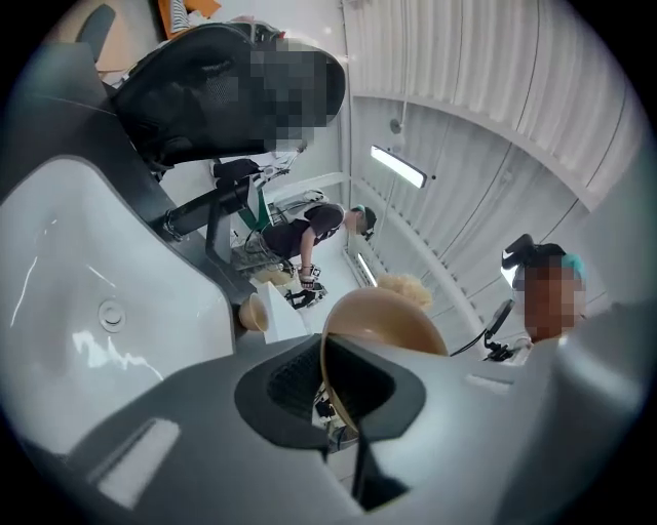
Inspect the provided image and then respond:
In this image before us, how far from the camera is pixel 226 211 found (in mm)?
225

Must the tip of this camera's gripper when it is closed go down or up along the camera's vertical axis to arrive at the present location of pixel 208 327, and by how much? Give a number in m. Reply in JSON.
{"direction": "down", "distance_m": 0.086}

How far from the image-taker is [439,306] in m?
2.237

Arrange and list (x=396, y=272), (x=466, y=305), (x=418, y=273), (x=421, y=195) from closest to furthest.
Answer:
1. (x=466, y=305)
2. (x=421, y=195)
3. (x=418, y=273)
4. (x=396, y=272)

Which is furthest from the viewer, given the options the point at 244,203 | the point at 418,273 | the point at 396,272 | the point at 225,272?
the point at 396,272

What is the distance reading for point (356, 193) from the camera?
3734mm

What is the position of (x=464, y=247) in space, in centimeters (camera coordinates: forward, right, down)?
(152.9, 172.7, -13.8)

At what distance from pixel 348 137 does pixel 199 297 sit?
3.742 m

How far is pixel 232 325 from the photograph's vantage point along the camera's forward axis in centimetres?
33.2

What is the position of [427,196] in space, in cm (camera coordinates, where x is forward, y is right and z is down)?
(183.9, 143.3, -87.1)

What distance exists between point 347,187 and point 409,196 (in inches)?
73.25

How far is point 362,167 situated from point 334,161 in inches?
27.11

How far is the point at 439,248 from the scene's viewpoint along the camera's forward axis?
6.391 feet

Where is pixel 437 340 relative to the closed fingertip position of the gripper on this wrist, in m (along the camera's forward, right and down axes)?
(0.010, 0.101, 0.026)

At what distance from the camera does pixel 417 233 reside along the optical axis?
232.7cm

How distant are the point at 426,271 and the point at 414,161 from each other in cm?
175.2

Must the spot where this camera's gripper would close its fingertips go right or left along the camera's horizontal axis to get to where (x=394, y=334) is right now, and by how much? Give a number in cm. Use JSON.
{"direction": "right", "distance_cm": 6.3}

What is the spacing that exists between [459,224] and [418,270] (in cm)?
124.6

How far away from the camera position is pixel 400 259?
3027 mm

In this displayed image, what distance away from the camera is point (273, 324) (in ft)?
3.865

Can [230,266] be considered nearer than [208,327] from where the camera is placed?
No

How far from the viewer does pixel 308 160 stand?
3.055m

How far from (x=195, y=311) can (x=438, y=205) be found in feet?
7.981

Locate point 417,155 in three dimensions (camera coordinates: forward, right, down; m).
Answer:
(1.693, 1.263, -1.412)

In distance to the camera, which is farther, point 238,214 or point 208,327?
point 238,214

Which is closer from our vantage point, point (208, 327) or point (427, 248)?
point (208, 327)

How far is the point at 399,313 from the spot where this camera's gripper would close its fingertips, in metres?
0.073
